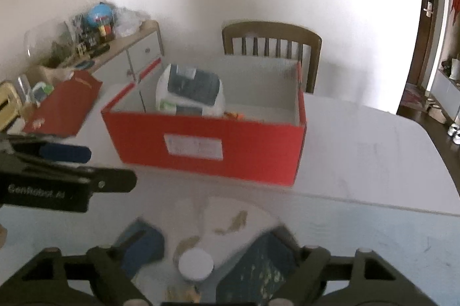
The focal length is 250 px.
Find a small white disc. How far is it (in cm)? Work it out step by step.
Position in the image: (196, 263)
Edges: (184, 278), (206, 251)
Apparent size = √((206 − 184)² + (278 − 251)²) = 35 px
Physical size ≈ 3.9 cm
Distance from the camera = focal length × physical size / apparent size = 250 × 3.9 / 35 = 27.9 cm
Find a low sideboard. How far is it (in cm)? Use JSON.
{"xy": [122, 51], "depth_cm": 86.6}
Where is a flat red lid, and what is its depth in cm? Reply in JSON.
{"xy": [66, 105], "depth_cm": 51.8}
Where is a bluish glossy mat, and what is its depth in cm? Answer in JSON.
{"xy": [379, 242], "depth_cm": 25.8}
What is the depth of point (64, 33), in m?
0.80
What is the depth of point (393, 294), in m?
0.05
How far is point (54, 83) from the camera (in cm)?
70.1
